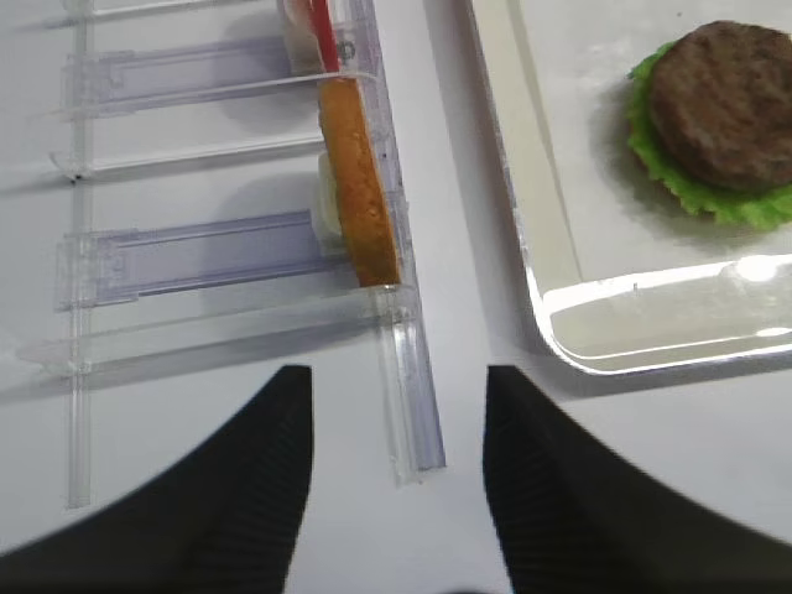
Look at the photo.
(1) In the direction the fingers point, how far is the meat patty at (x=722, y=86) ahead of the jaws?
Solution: 8.3in
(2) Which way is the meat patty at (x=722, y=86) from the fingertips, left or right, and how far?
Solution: 6.4in to the right
